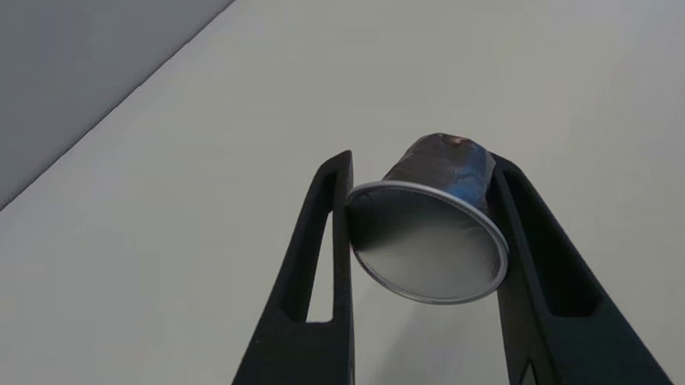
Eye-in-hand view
The surface at (231, 60) — depth? Roughly is fine. Don't use digits.
Answer:
Twenty-nine centimetres.
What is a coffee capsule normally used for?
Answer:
Brewing a single serving of coffee
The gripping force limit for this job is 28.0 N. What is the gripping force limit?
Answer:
28.0 N
Work out how far the surface at (589, 156) is from the surface at (526, 248). Roughly is fine. Don't use digits.
Answer:
Sixteen centimetres.
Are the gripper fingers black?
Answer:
Yes, they are black.
How far off is the surface at (476, 341) from whoever took this picture? Roughly is fine. Don't use digits.
Answer:
Nineteen centimetres.
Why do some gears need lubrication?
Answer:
Lubrication reduces friction and wear between the gear teeth as they mesh.
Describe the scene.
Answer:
Two black gripper fingers hold a small cup-shaped capsule with a silver, rimmed lid facing the camera. Its sides are dark with some blue and reddish-brown colouring. Behind it is a plain, pale surface, with a greyer area in the upper left corner.
Measure the straight-line distance from the white desk at (647, 104) to the coffee capsule at (433, 233). Roughly is fine. Don't use digits.
Answer:
Twenty centimetres.
